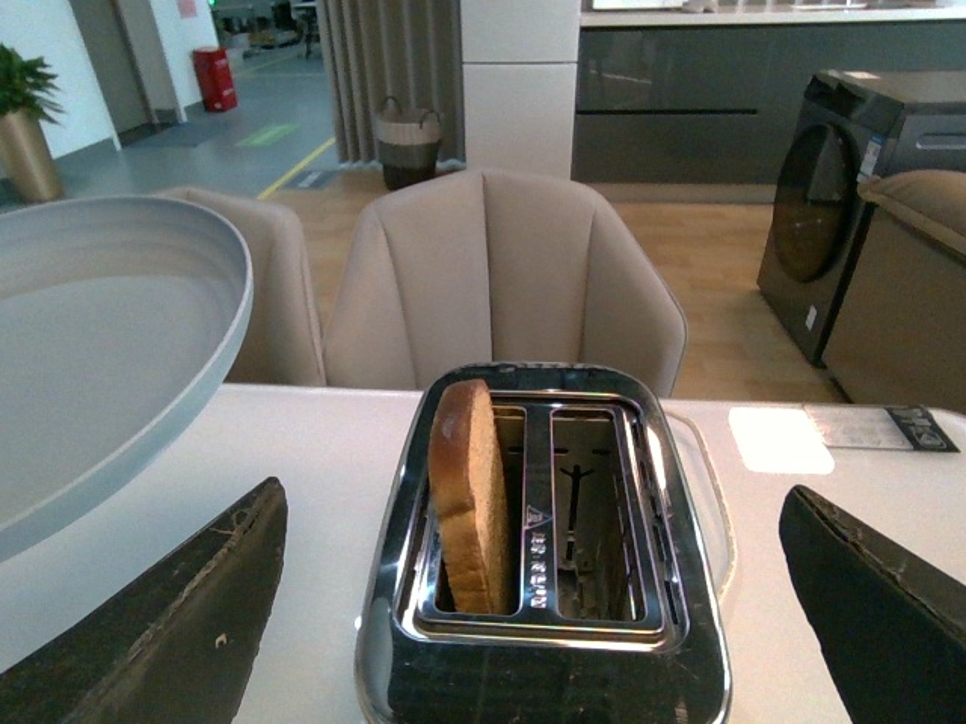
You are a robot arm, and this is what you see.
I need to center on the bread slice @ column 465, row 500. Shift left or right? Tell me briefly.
From what I can see, left.
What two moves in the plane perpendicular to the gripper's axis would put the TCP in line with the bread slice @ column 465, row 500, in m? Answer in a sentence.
Shift 0.016 m to the left and 0.114 m down.
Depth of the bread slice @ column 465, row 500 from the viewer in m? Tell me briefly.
About 0.267 m from the camera.
